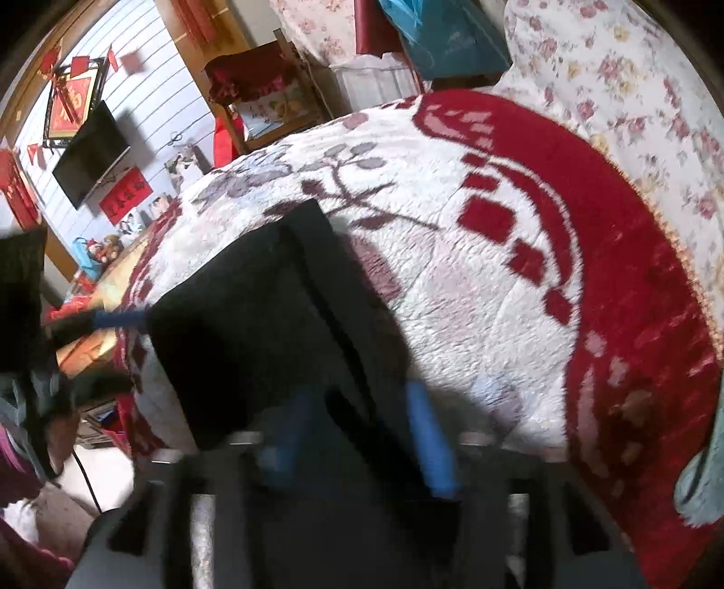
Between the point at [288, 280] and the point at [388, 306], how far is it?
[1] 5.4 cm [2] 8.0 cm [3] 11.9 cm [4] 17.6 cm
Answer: 1
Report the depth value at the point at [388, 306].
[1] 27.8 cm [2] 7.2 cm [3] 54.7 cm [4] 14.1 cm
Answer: 4
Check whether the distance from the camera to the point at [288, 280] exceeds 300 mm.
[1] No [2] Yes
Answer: 1
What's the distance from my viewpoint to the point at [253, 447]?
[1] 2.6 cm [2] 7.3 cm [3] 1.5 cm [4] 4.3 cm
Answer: 2
